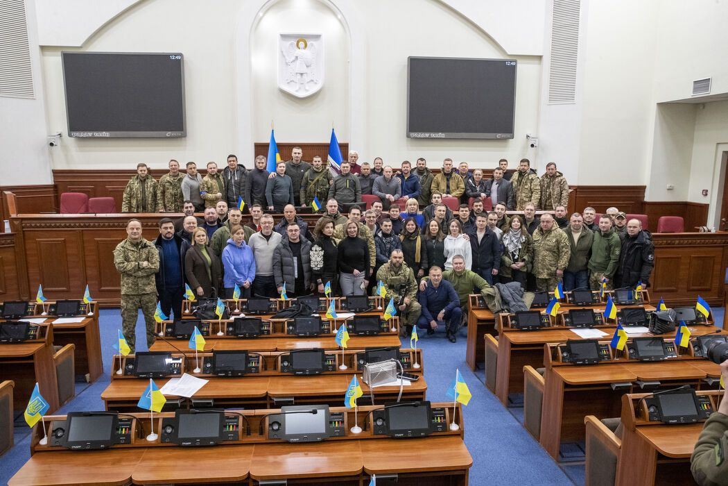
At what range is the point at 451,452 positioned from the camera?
3.06 m

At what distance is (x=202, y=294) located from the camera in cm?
628

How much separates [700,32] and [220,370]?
34.5 ft

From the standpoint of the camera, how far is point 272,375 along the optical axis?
4.16 m

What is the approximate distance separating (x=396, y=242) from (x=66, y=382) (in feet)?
14.3

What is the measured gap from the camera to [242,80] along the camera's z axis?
34.8 feet

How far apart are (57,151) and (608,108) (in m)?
11.7

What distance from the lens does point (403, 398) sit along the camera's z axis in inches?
153

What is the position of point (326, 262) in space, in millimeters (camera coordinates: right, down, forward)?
(-502, 258, 6781)

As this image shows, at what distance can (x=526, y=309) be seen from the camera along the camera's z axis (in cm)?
586

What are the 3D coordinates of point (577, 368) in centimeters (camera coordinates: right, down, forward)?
(187, 109, 438)

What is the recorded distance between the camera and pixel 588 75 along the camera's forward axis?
34.4 ft

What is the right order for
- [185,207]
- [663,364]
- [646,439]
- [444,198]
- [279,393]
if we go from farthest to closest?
[444,198] → [185,207] → [663,364] → [279,393] → [646,439]

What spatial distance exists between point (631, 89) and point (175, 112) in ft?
31.8

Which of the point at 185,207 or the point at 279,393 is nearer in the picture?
the point at 279,393

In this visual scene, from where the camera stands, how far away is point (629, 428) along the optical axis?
10.8 ft

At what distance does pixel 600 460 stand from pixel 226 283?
4.68 metres

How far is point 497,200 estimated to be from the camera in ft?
32.1

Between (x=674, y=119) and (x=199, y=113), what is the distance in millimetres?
10233

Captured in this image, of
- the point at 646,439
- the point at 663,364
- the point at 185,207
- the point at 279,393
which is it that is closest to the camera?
the point at 646,439

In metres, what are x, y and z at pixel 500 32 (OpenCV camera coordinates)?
(3.04, -4.66, 11.12)

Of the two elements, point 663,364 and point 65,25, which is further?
point 65,25

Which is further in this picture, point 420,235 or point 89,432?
point 420,235
